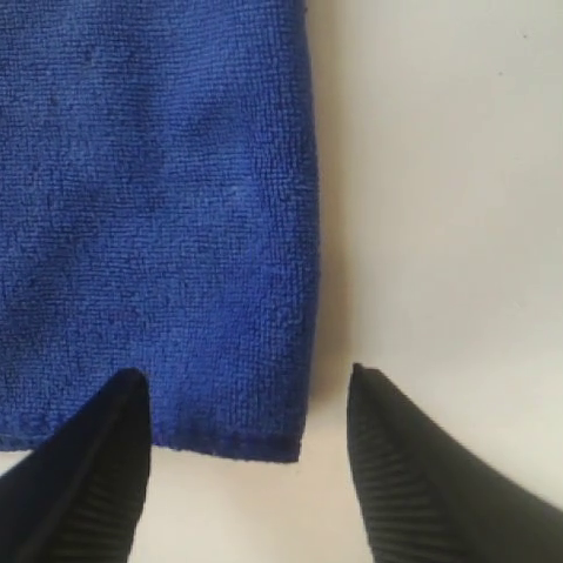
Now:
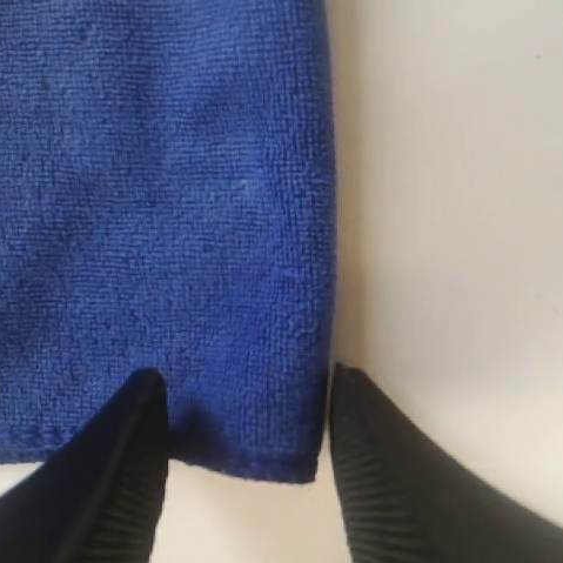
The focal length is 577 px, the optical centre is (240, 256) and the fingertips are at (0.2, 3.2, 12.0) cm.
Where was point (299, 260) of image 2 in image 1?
[285, 258]
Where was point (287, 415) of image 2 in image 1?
[275, 399]
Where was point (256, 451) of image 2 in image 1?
[247, 433]
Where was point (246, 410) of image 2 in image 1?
[238, 395]
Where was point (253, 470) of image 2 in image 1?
[243, 451]
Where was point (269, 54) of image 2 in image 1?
[256, 74]
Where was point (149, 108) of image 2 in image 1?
[148, 122]
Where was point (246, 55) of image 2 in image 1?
[235, 75]
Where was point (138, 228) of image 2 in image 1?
[138, 231]
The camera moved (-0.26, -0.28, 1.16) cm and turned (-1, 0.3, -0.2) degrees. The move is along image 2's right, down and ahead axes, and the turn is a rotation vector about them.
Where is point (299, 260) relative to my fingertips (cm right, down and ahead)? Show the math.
In image 1: (285, 258)
Lens distortion: small
Corrected for the turn = (285, 258) rotated by (1, -0.3, 0.2) degrees = (282, 248)
Disparity in x = 282 - 299 = -17 px
Pixels from centre = 282 - 240 = 42 px
Depth = (focal length × move right - pixels from centre × move ahead) / disparity = (577 × (-0.26) - 42 × 1.16) / (-17) = (-150.02 - 48.72) / (-17) = -198.74 / (-17) = 11.7 cm
Right of the camera = (x - centre x) × depth / focal length = (299 - 240) × 11.7 / 577 = 1.2 cm
Down from the camera = (y - centre y) × depth / focal length = (260 - 256) × 11.7 / 577 = 0.1 cm
Offset = (right, down, depth) - fingertips = (1.2, 0.1, 11.7) - (0.2, 3.2, 12.0) = (1.0, -3.1, -0.3) cm
Between the fingers? no
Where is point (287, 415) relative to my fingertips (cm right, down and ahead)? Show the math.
In image 1: (275, 399)
Lens distortion: small
Corrected for the turn = (275, 399) rotated by (1, -0.3, 0.2) degrees = (271, 388)
Disparity in y = 388 - 415 = -27 px
Pixels from centre = 388 - 256 = 132 px
Depth = (focal length × move down - pixels from centre × move ahead) / disparity = (577 × (-0.28) - 132 × 1.16) / (-27) = (-161.56 - 153.12) / (-27) = -314.68 / (-27) = 11.7 cm
Right of the camera = (x - centre x) × depth / focal length = (287 - 240) × 11.7 / 577 = 1.0 cm
Down from the camera = (y - centre y) × depth / focal length = (415 - 256) × 11.7 / 577 = 3.2 cm
Offset = (right, down, depth) - fingertips = (1.0, 3.2, 11.7) - (0.2, 3.2, 12.0) = (0.8, 0.0, -0.3) cm
Between the fingers? yes
